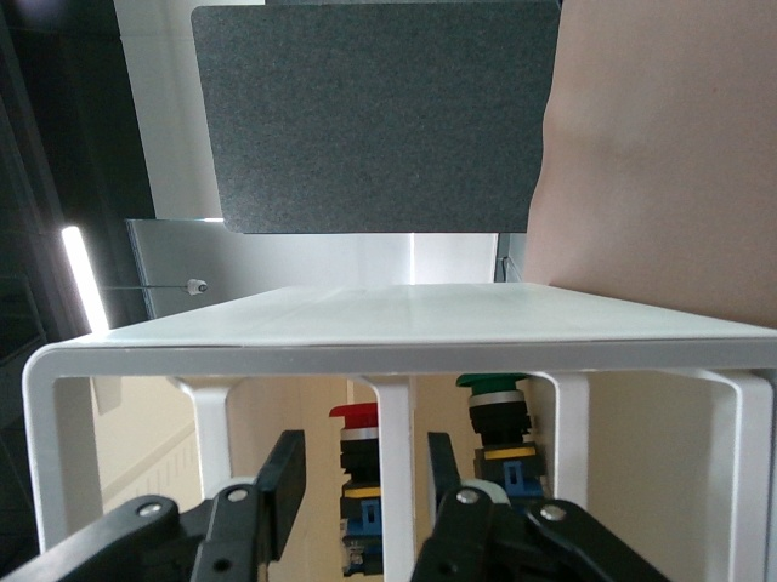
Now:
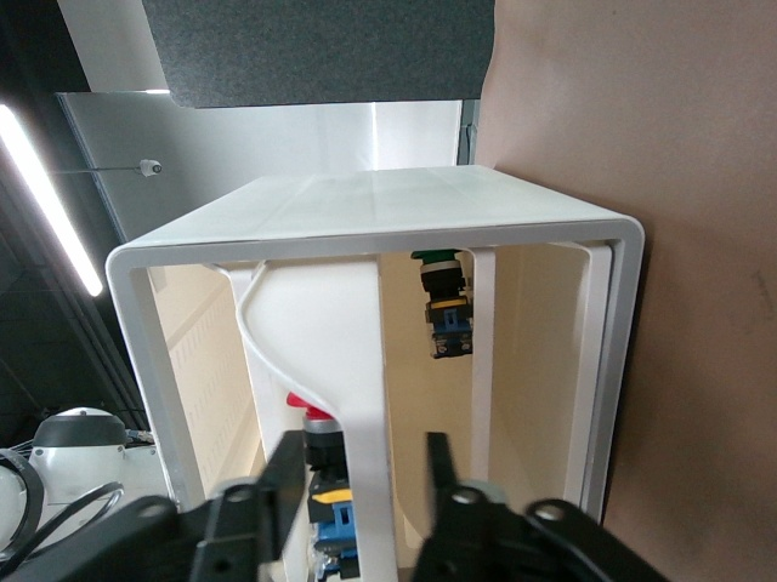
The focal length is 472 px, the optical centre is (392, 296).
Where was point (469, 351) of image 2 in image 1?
hidden
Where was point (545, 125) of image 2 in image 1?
[617, 232]
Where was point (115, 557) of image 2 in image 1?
on the gripper
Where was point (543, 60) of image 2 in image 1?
[609, 162]
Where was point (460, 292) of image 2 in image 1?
[525, 437]
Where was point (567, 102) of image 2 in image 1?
[648, 202]
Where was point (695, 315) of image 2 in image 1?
out of view
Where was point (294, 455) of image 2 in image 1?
on the gripper
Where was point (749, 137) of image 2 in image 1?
out of view
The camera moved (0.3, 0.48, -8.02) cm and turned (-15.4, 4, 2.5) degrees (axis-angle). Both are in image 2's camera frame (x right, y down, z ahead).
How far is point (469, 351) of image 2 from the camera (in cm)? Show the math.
Same point in image 1: hidden, so can't triangulate
Estimated depth ≈ 31.8 cm
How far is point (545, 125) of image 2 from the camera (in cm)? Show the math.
Same point in image 1: (617, 232)
Lens distortion: small
With the camera's turn undone = (617, 232) rotated by (15.4, -4, -2.5) degrees = (587, 89)
Parallax in x = 587 − 545 = 42 px
Pixels from centre = 587 − 392 = 195 px
Depth = (focal length × move right − pixels from centre × move ahead) ÷ parallax = (472 × 0.3 − 195 × (-8.02)) ÷ 42 = (141.6 − (-1563.9)) ÷ 42 = 1705.5 ÷ 42 = 40.6 cm
